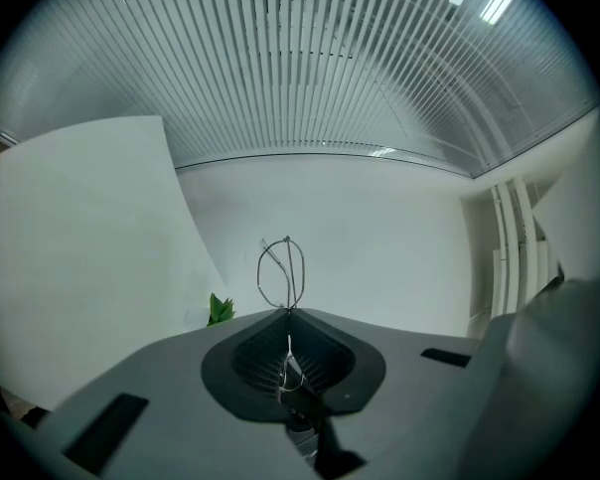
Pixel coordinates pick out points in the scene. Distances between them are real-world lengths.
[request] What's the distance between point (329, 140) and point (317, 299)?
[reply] approx 71 centimeters
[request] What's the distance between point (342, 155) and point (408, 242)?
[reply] approx 60 centimeters
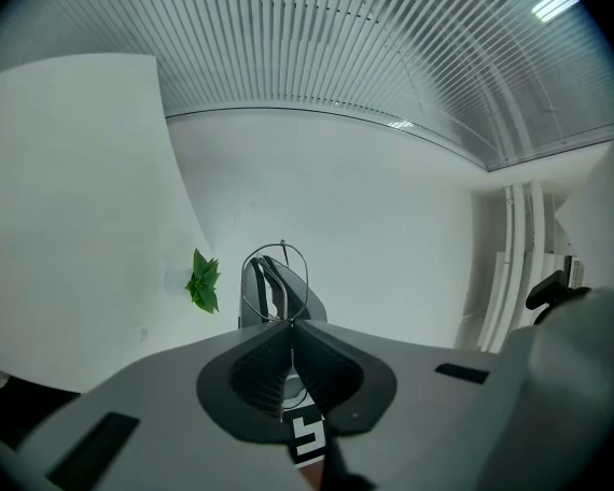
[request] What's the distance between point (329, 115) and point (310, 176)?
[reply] approx 26 centimeters
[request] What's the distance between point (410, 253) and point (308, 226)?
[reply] approx 59 centimeters
